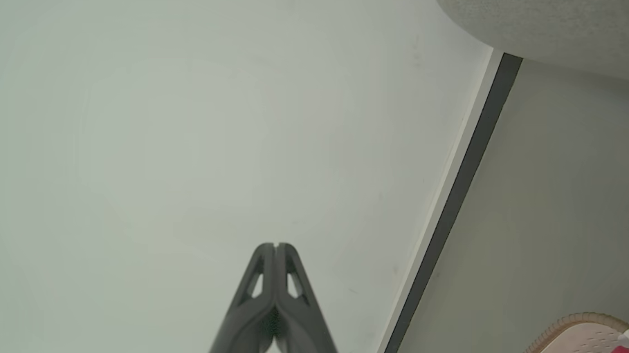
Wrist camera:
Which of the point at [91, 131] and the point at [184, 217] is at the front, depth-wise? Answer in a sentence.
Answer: It's the point at [91, 131].
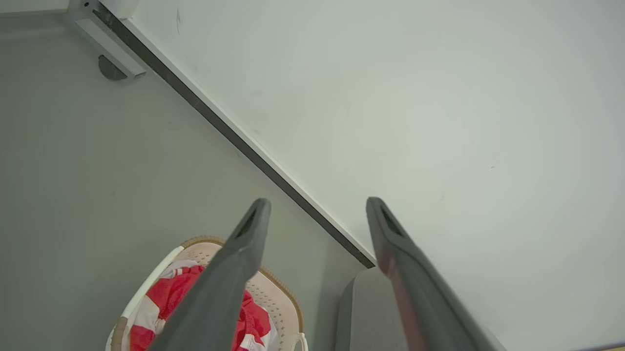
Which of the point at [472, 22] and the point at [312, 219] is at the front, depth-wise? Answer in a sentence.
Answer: It's the point at [472, 22].
